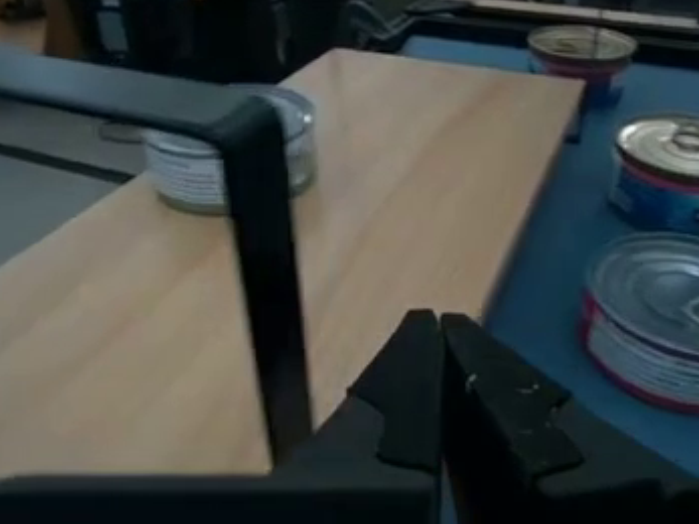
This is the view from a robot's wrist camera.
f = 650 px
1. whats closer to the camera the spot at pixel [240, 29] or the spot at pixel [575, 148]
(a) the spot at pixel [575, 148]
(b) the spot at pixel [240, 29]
(a) the spot at pixel [575, 148]
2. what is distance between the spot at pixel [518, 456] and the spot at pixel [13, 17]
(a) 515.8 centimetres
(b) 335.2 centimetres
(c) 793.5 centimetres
(b) 335.2 centimetres
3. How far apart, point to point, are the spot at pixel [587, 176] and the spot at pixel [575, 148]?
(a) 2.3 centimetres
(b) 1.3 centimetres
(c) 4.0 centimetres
(c) 4.0 centimetres
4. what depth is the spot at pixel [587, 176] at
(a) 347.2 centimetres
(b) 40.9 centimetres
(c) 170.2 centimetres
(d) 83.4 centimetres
(b) 40.9 centimetres
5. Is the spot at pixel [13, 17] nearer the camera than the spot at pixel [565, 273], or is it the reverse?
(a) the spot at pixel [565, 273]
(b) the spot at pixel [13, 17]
(a) the spot at pixel [565, 273]
